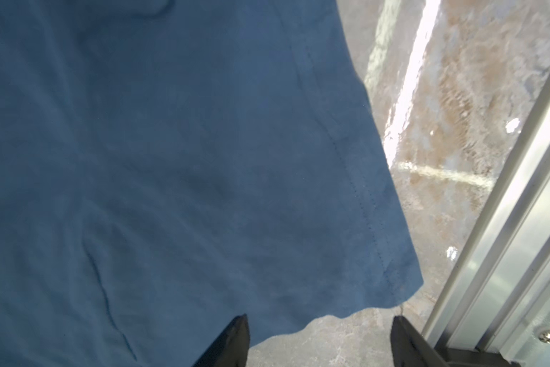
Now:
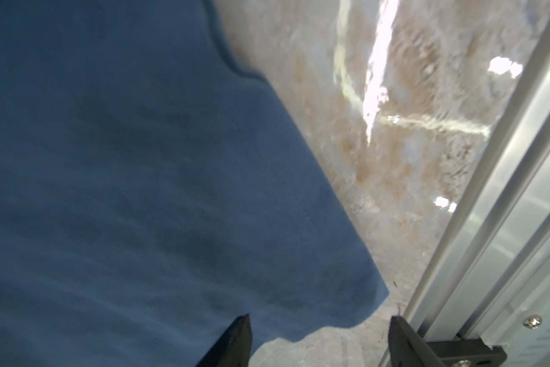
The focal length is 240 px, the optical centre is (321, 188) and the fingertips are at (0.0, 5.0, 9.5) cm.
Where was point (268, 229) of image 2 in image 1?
[344, 212]
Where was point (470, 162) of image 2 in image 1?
[491, 180]
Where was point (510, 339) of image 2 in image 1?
[528, 356]
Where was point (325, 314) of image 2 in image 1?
[370, 294]
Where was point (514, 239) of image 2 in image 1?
[527, 250]
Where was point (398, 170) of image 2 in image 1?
[440, 179]
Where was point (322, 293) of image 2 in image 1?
[372, 273]
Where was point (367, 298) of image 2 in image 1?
[407, 282]
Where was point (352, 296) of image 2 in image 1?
[395, 278]
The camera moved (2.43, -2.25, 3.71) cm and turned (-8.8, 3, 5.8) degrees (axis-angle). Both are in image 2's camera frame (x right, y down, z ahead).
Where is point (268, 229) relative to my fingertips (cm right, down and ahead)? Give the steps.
Same point in image 1: (344, 212)
Lens distortion: small
Without the rotation = (344, 212) rotated by (8.8, -3, -5.8) degrees = (332, 173)
Parallax in x = 332 - 268 = 64 px
Pixels from centre = 332 - 321 = 11 px
Depth = (focal length · move right - pixels from centre · move ahead) / parallax = (240 · 2.43 - 11 · 3.71) / 64 = (583.2 - 40.81) / 64 = 542.39 / 64 = 8.5 cm
Right of the camera = (x - centre x) · depth / focal length = (268 - 321) · 8.5 / 240 = -1.9 cm
Down from the camera = (y - centre y) · depth / focal length = (229 - 188) · 8.5 / 240 = 1.5 cm
Offset = (right, down, depth) - fingertips = (-1.9, 1.5, 8.5) - (0.0, 5.0, 9.5) = (-1.9, -3.5, -1.0) cm
Between the fingers? no
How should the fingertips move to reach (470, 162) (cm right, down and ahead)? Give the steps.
Same point in image 1: (491, 180)
Lens distortion: small
Without the rotation = (491, 180) rotated by (8.8, -3, -5.8) degrees = (473, 127)
Parallax in y = 127 - 162 = -35 px
Pixels from centre = 127 - 188 = -61 px
Depth = (focal length · move down - pixels from centre · move ahead) / parallax = (240 · (-2.25) - (-61) · 3.71) / (-35) = (-540 - (-226.31)) / (-35) = -313.69 / (-35) = 9.0 cm
Right of the camera = (x - centre x) · depth / focal length = (470 - 321) · 9.0 / 240 = 5.6 cm
Down from the camera = (y - centre y) · depth / focal length = (162 - 188) · 9.0 / 240 = -1.0 cm
Offset = (right, down, depth) - fingertips = (5.6, -1.0, 9.0) - (0.0, 5.0, 9.5) = (5.6, -6.0, -0.5) cm
Between the fingers? no
